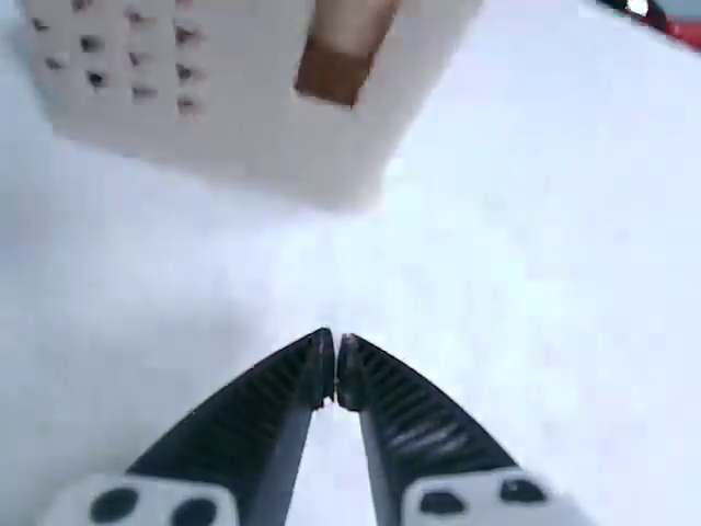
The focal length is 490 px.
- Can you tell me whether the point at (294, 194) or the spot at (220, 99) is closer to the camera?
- The spot at (220, 99) is closer to the camera.
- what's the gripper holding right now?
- nothing
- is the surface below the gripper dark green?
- no, it's a very pale, whitish surface.
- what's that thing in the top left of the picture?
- it's a pale, flat-looking object with rows of small dark holes or marks on it.
